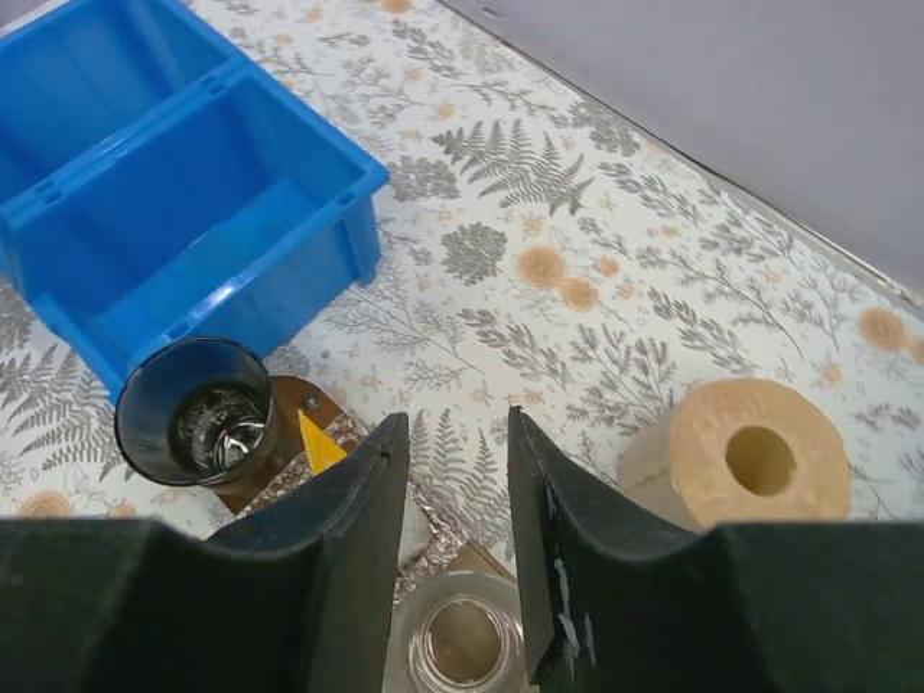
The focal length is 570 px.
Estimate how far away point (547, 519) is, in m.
0.08
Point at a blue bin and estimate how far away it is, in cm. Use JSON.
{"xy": [194, 208], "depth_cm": 46.5}
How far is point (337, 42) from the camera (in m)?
0.59
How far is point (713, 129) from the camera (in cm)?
52.4
